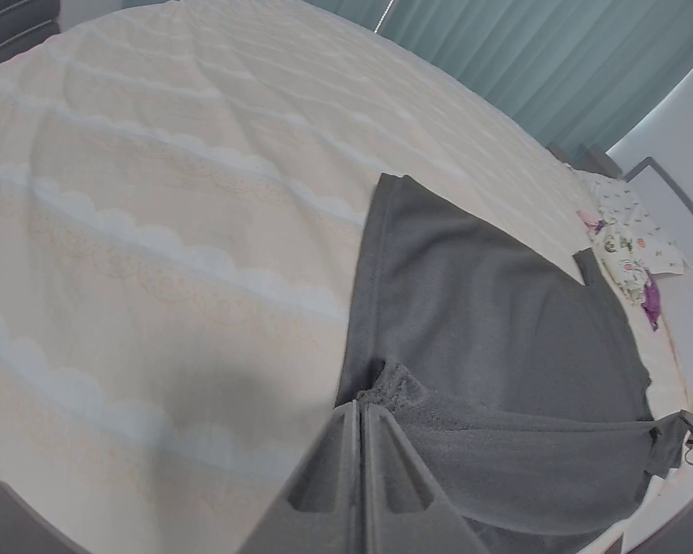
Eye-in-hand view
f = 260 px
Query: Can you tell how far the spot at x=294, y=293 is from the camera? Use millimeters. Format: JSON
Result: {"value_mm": 135}
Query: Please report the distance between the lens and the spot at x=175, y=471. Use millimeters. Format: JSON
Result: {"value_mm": 75}
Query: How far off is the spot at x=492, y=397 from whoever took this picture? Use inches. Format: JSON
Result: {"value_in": 5.6}
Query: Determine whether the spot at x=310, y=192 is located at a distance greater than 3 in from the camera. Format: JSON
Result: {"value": true}
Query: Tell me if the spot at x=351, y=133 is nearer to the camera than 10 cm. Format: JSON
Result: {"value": false}
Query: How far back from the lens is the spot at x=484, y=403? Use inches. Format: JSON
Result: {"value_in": 5.4}
